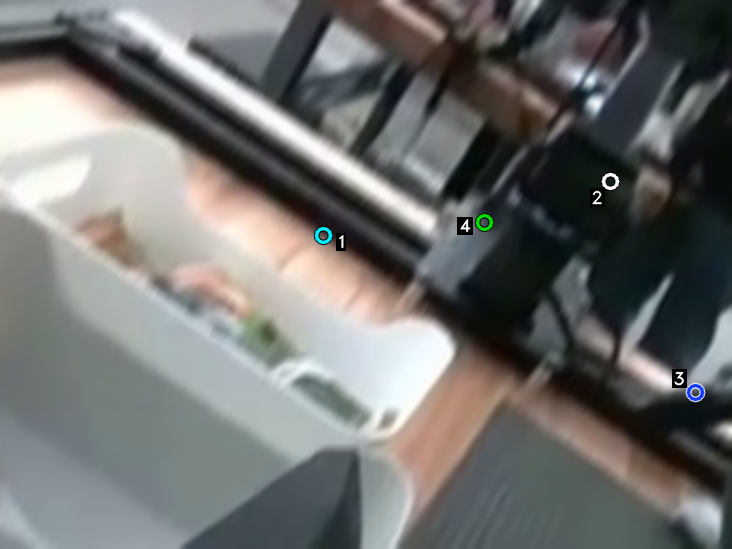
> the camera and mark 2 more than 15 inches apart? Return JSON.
{"result": true}
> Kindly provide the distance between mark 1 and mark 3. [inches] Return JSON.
{"result_in": 11.8}
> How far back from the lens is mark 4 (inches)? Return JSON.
{"result_in": 30.1}
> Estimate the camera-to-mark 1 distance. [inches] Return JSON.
{"result_in": 30.1}
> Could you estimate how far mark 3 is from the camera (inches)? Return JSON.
{"result_in": 29.1}
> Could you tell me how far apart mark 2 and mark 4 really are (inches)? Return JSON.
{"result_in": 4.2}
